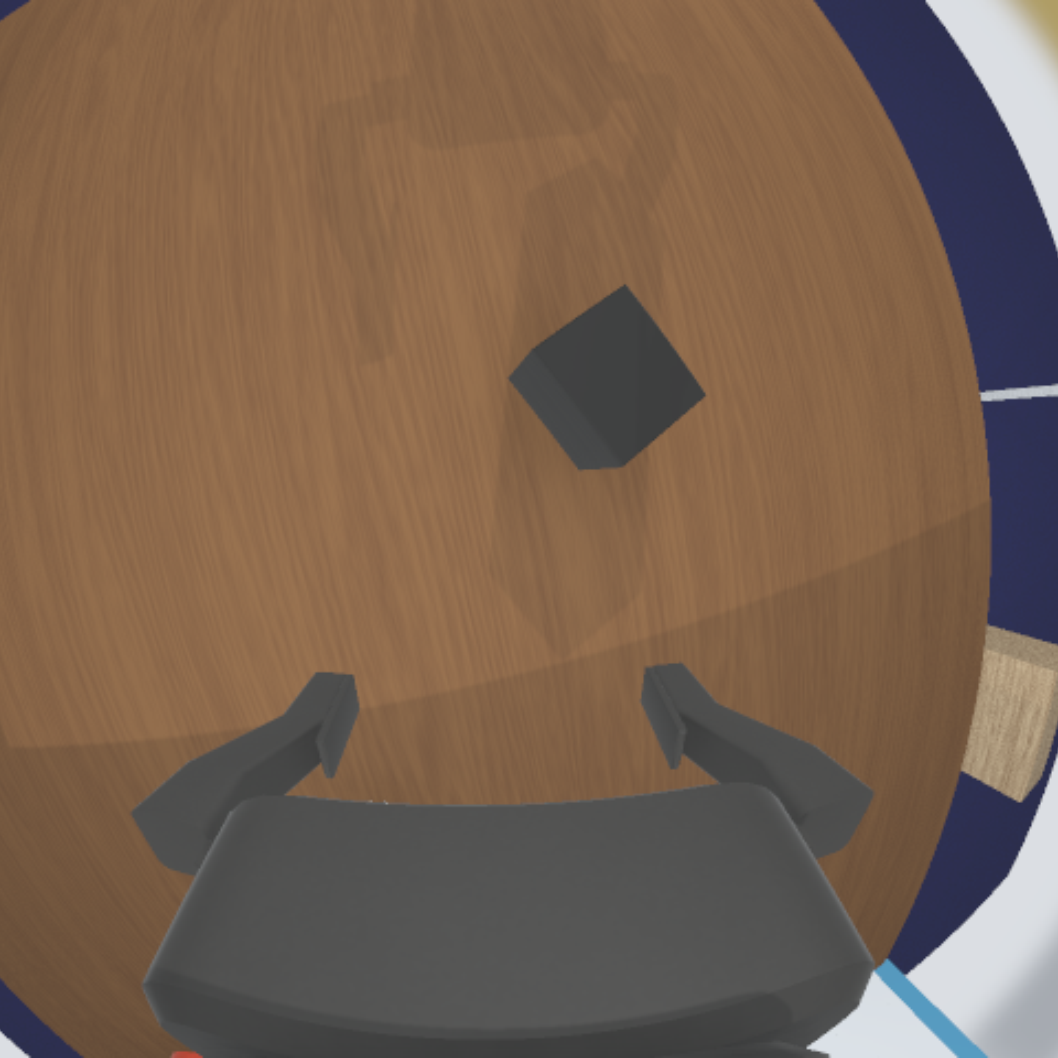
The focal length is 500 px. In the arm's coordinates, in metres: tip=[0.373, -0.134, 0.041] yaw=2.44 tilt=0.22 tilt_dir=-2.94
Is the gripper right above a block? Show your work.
Block: at (607, 382)
Going straight down, the gripper lands at: (474, 622)
Gap right in the image ≈ 0.035 m
Gap up in the image ≈ 0.076 m
Image right, in the arm's axes = (cos(yaw), sin(yaw)) = (cos(2.44), sin(2.44)) = (-0.764, 0.645)
Image up, in the arm's axes = (-sin(yaw), cos(yaw)) = (-0.645, -0.764)
Move = gap right × image right + gap up × image up = 0.035 × (-0.764, 0.645) + 0.076 × (-0.645, -0.764) = (-0.076, -0.035) m
Goal = tip + move = (0.373, -0.134) + (-0.076, -0.035) = (0.297, -0.169) m
Length of the move = √((-0.076)² + (-0.035)²) = 0.084 m
Lined up (within 0.02 m)? 0.084 ≥ 0.02, so no
